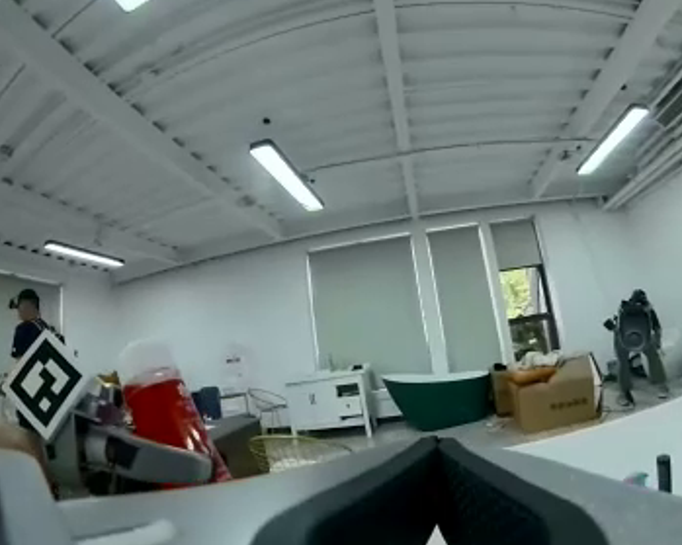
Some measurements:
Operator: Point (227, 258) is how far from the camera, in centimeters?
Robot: Roughly 453.1 cm from the viewpoint.
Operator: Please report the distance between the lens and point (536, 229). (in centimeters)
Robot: I'd say 331.7 cm.
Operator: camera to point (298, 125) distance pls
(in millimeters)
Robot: Roughly 2349 mm from the viewpoint.
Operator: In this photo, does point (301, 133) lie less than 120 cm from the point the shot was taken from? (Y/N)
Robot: N
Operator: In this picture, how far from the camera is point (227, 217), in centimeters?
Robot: The depth is 384.1 cm.
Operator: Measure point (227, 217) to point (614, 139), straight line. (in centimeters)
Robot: It comes to 422.5 cm.
